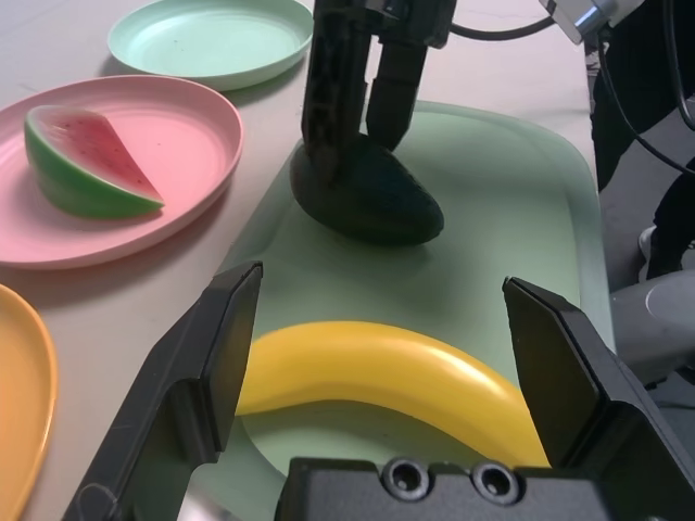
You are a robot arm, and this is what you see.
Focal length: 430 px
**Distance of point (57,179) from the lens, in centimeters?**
About 25.8 centimeters from the camera.

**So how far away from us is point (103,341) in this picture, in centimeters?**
Approximately 22.9 centimeters.

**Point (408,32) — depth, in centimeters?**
21.4 centimeters, roughly.

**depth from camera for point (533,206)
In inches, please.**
11.6 inches or so.

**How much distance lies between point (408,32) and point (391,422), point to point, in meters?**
Straight line: 0.191 meters.

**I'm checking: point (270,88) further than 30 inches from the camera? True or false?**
false

